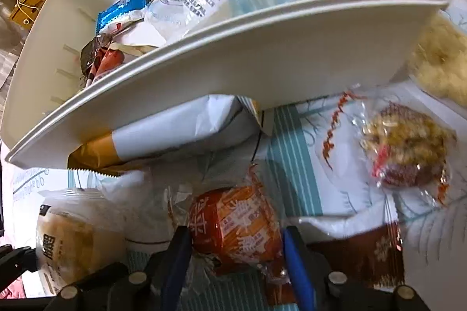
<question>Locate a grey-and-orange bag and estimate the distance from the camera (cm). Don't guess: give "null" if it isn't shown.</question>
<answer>(x=173, y=131), 11.8 cm</answer>
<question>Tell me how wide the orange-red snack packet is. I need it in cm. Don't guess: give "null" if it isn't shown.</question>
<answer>4.2 cm</answer>
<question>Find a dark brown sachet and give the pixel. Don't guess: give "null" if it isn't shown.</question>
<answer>(x=365, y=252)</answer>
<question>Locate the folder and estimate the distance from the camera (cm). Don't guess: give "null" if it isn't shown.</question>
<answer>null</answer>
